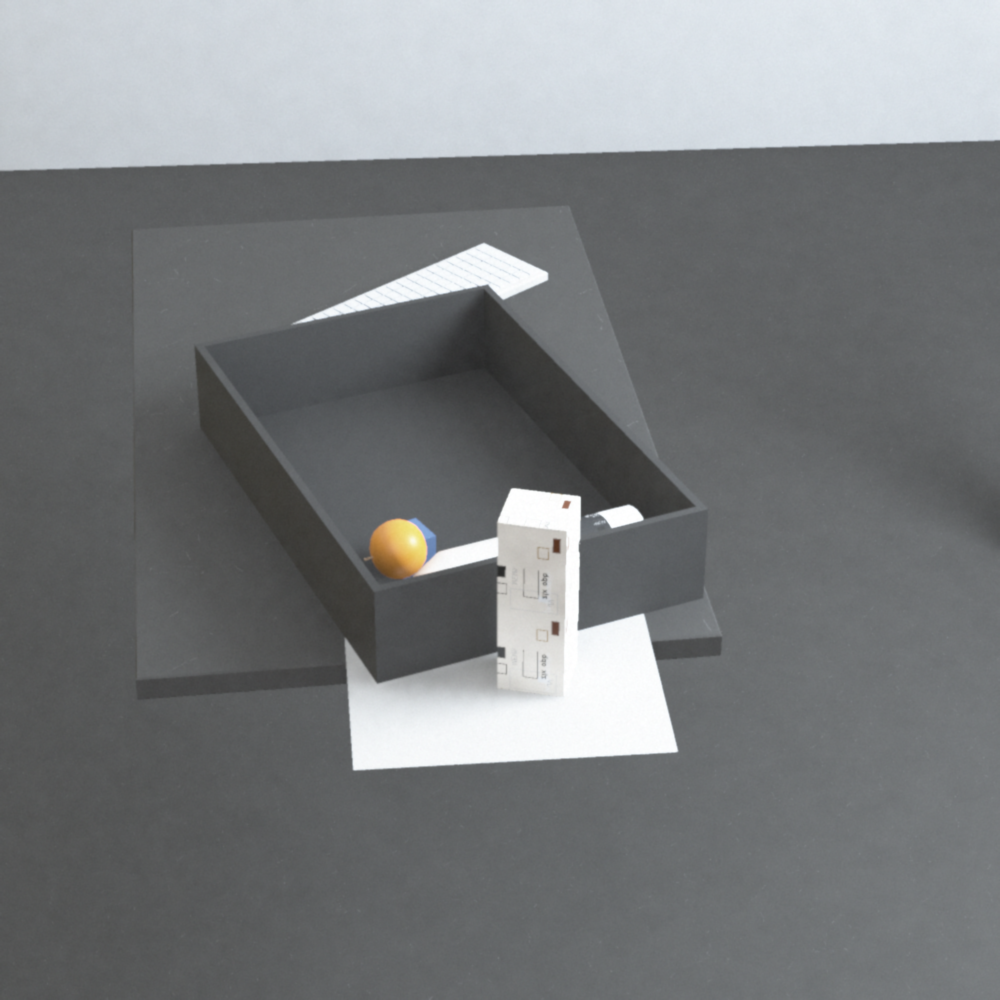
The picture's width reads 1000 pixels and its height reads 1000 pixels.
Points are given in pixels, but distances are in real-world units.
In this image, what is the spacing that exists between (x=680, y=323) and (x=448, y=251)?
132.8 centimetres

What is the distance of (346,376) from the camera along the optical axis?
3.19 meters

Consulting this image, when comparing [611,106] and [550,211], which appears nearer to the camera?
[550,211]

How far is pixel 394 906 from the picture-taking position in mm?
3390

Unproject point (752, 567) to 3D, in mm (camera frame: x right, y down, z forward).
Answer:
(418, 112, 4099)

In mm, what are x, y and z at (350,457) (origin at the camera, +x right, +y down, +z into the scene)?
(-186, -53, 3075)

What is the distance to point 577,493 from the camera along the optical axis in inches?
118.26

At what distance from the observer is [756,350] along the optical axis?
4733 mm

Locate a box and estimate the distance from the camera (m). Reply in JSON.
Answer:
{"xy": [537, 592], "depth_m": 2.594}

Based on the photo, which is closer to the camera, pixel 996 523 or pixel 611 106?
pixel 996 523

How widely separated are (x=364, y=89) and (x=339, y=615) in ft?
9.28

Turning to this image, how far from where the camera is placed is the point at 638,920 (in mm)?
3366

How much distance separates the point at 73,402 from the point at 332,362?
4.949ft

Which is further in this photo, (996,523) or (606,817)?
(996,523)

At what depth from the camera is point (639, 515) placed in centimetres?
280.0

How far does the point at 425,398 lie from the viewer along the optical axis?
3200 mm

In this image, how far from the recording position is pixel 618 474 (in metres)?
2.94

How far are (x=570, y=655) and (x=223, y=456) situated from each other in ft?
2.04
